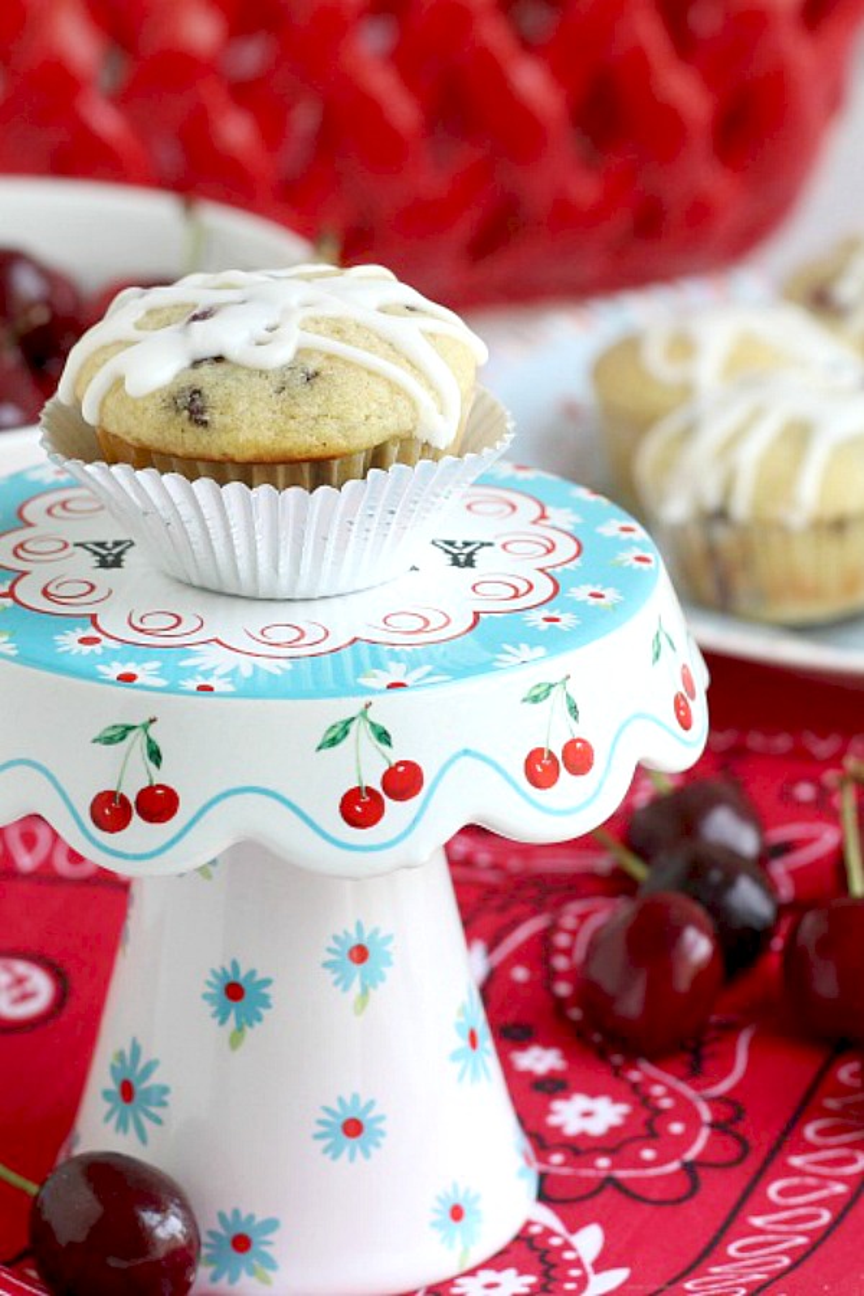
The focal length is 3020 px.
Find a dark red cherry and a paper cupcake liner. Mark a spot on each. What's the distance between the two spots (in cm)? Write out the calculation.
Dark red cherry: at (653, 972), depth ≈ 51.5 cm
Paper cupcake liner: at (280, 519), depth ≈ 42.9 cm
Gap in the image plane ≈ 9.5 cm
Depth gap = 51.5 - 42.9 = 8.6 cm
Total distance = sqrt(gap in the image plane^2 + depth gap^2) = sqrt(9.5^2 + 8.6^2) = 12.8 cm
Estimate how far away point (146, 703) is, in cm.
41.7
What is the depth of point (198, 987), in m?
0.464
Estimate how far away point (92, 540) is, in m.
0.463
